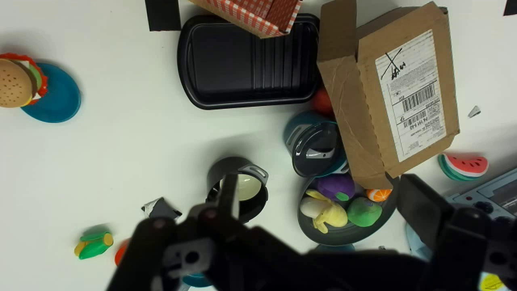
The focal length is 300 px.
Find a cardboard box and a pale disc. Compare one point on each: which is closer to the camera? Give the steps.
Cardboard box: at (371, 100), depth ≈ 46.0 cm
Pale disc: at (248, 186), depth ≈ 60.8 cm
Compare the depths: 46.0 < 60.8
Closer to the camera: cardboard box
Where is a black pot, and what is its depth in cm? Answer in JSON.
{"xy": [254, 206], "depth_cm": 59.3}
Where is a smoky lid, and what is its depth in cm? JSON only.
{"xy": [317, 140], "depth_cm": 50.8}
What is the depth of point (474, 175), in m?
0.666
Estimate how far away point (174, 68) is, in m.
0.498
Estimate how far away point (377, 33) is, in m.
0.414
